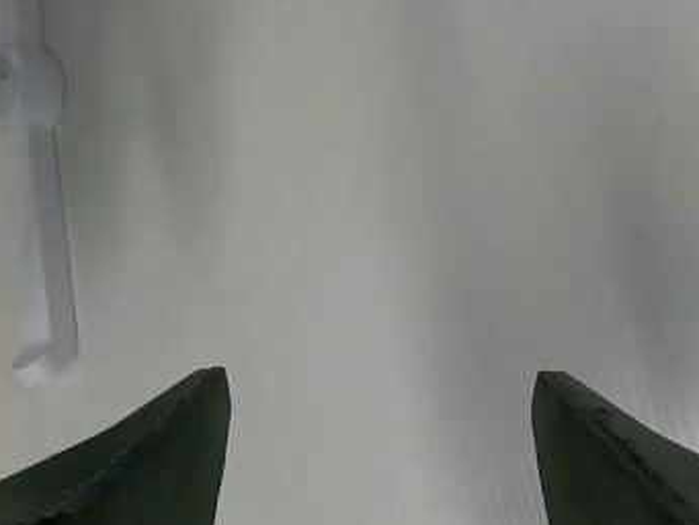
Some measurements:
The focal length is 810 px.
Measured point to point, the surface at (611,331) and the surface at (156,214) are ten inches apart.
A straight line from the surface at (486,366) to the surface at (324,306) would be four inches long.
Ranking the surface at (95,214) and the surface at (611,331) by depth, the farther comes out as the surface at (95,214).
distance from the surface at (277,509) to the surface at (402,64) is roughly nine inches
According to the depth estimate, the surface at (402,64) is sixteen inches from the camera.
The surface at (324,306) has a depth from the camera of sixteen inches.
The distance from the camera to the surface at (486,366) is fourteen inches.
